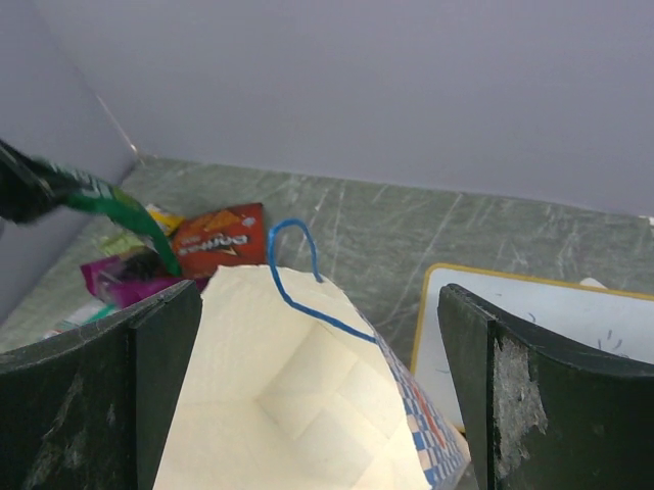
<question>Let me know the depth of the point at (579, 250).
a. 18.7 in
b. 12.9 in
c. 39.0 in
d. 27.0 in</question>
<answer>d</answer>
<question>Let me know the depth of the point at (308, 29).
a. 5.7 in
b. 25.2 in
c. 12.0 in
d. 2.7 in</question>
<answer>b</answer>
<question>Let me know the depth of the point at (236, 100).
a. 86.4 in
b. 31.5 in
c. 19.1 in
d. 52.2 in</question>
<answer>b</answer>
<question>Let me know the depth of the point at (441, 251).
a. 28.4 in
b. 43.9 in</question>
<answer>a</answer>
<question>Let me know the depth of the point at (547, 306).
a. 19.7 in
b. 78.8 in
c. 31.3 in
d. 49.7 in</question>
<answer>a</answer>
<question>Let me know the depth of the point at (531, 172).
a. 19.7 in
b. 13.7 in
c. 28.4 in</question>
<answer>c</answer>
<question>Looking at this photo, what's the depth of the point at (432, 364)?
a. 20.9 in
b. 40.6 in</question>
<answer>a</answer>
